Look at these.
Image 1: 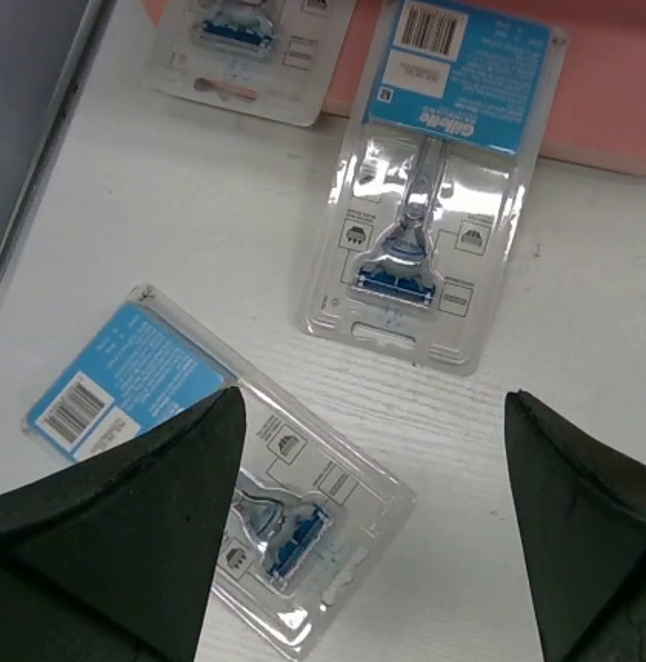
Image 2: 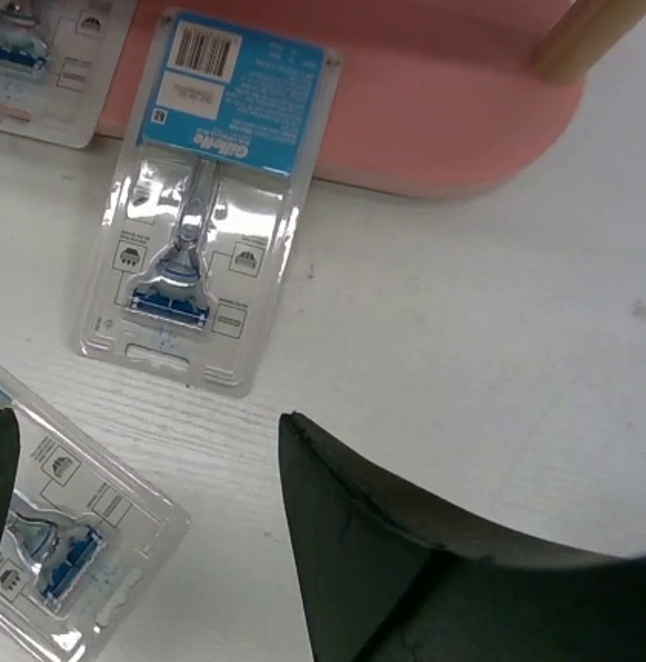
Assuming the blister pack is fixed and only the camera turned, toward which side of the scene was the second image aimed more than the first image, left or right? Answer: Right.
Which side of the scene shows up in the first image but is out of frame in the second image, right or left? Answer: Left.
